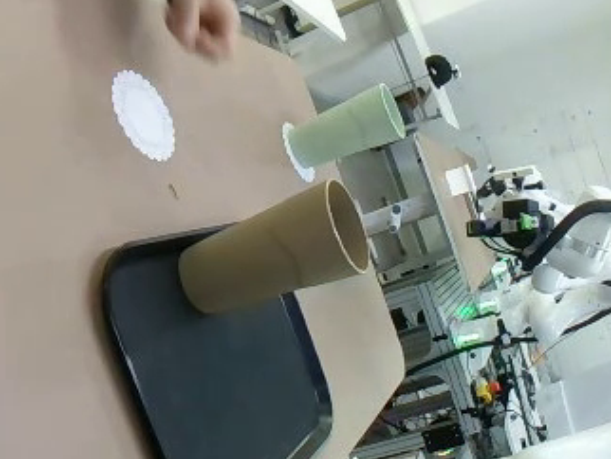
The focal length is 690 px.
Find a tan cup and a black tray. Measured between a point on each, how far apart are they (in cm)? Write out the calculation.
Tan cup: pixel (306, 241), depth ≈ 55.0 cm
Black tray: pixel (230, 389), depth ≈ 64.0 cm
Offset across the image ≈ 14.6 cm
Depth offset = 64.0 − 55.0 = 9.0 cm
Total distance = √(offset across the image² + depth offset²) = √(14.6² + 9.0²) = 17.2 cm
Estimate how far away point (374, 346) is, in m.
1.094
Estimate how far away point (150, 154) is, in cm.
63.0
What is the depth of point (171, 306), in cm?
59.1
